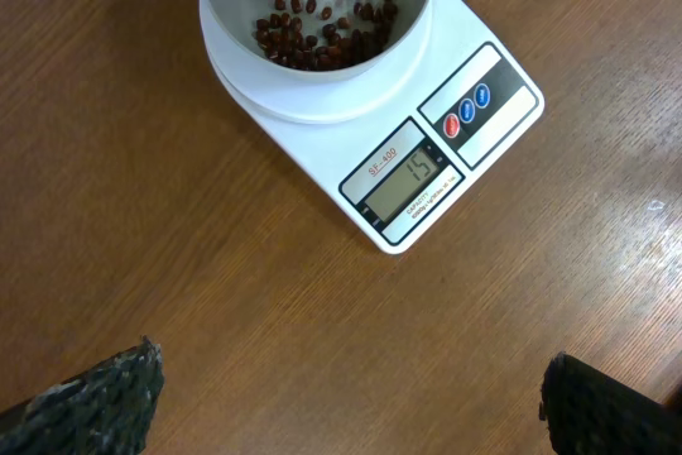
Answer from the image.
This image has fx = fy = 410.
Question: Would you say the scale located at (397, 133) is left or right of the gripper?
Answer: right

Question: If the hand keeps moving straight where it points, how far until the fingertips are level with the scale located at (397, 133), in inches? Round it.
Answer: 8

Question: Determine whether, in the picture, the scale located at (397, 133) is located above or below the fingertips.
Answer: above

